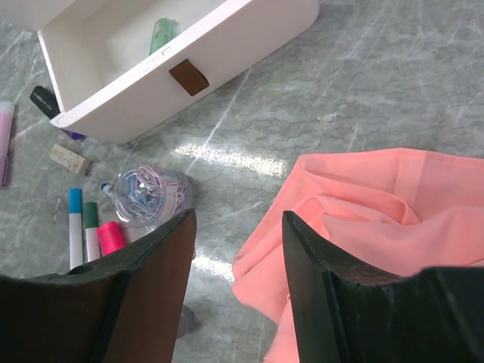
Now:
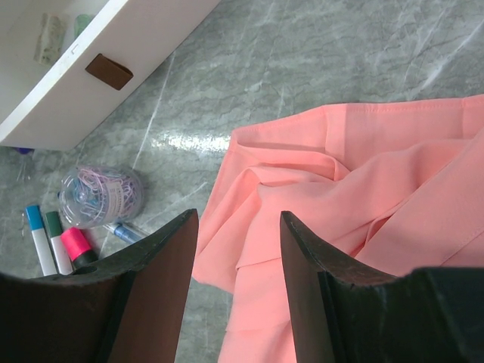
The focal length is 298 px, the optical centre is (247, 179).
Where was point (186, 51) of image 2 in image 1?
[262, 70]
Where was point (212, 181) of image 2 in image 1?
[268, 202]
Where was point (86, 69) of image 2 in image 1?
[170, 71]
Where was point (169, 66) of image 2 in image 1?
[242, 81]
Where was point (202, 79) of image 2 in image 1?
[274, 100]
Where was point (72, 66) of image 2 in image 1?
[159, 67]
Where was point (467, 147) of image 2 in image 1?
out of view
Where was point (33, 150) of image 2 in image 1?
[84, 138]
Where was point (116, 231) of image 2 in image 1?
hidden
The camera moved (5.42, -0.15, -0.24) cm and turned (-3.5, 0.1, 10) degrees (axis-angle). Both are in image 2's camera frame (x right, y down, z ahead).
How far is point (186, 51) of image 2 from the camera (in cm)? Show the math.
Match in image 1: (262, 70)
Lens distortion: small
With the camera's turn undone = (262, 70) rotated by (3.5, -0.1, -10) degrees = (241, 48)
Parallax in x = 241 - 186 = 55 px
Pixels from centre = 241 - 247 = -6 px
Depth = (focal length * move right - pixels from centre * move ahead) / parallax = (298 * 5.42 - (-6) * (-0.24)) / 55 = (1615.16 - 1.44) / 55 = 1613.72 / 55 = 29.3 cm
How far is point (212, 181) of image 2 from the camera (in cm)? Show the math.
Match in image 1: (268, 202)
Lens distortion: small
With the camera's turn undone = (268, 202) rotated by (3.5, -0.1, -10) degrees = (270, 180)
Parallax in x = 270 - 212 = 58 px
Pixels from centre = 270 - 247 = 23 px
Depth = (focal length * move right - pixels from centre * move ahead) / parallax = (298 * 5.42 - 23 * (-0.24)) / 58 = (1615.16 - (-5.52)) / 58 = 1620.68 / 58 = 27.9 cm
